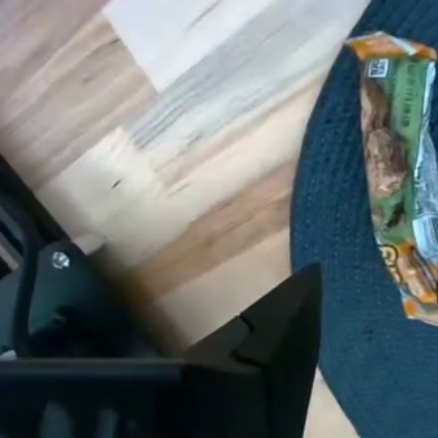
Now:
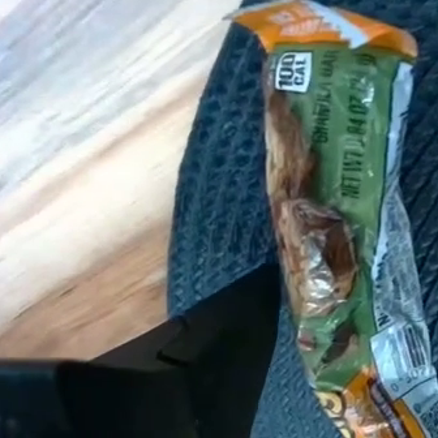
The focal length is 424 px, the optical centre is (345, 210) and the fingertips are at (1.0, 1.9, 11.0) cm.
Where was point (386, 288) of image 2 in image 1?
[421, 188]
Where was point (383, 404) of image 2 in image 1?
[419, 259]
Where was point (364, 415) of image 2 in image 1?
[408, 264]
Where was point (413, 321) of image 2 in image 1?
[437, 214]
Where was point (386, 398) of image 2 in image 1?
[420, 257]
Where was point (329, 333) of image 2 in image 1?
[390, 207]
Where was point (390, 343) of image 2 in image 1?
[423, 226]
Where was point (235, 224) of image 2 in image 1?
[335, 157]
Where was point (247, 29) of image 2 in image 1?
[351, 48]
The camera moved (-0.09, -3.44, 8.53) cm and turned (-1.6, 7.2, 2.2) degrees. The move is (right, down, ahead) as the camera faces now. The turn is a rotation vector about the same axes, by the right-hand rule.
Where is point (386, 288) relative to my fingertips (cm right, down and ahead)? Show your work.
In image 1: (421, 188)
Lens distortion: small
With the camera's turn undone = (421, 188) rotated by (1.6, -7.2, -2.2) degrees = (366, 175)
Parallax in y = 175 - 288 = -113 px
Pixels from centre = 175 - 210 = -35 px
Depth = (focal length · move down - pixels from centre · move ahead) / parallax = (424 · (-3.44) - (-35) · 8.53) / (-113) = (-1458.56 - (-298.55)) / (-113) = -1160.01 / (-113) = 10.3 cm
Right of the camera = (x - centre x) · depth / focal length = (386 - 345) · 10.3 / 424 = 1.0 cm
Down from the camera = (y - centre y) · depth / focal length = (288 - 210) · 10.3 / 424 = 1.9 cm
From the fingertips = (right, down, depth) - fingertips = (1.0, 1.9, 10.3) - (1.0, 1.9, 11.0) = (0.0, 0.0, -0.7) cm
Would the fingertips close on that exact spot? yes
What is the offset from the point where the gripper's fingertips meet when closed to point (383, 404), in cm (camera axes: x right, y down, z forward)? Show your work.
In image 1: (419, 259)
Lens distortion: small
With the camera's turn undone = (419, 259) rotated by (1.6, -7.2, -2.2) degrees = (366, 245)
Parallax in y = 245 - 404 = -159 px
Pixels from centre = 245 - 210 = 35 px
Depth = (focal length · move down - pixels from centre · move ahead) / parallax = (424 · (-3.44) - 35 · 8.53) / (-159) = (-1458.56 - 298.55) / (-159) = -1757.11 / (-159) = 11.1 cm
Right of the camera = (x - centre x) · depth / focal length = (383 - 345) · 11.1 / 424 = 1.0 cm
Down from the camera = (y - centre y) · depth / focal length = (404 - 210) · 11.1 / 424 = 5.1 cm
From the fingertips = (right, down, depth) - fingertips = (1.0, 5.1, 11.1) - (1.0, 1.9, 11.0) = (0.0, 3.2, 0.1) cm
Would the fingertips close on that exact spot? no
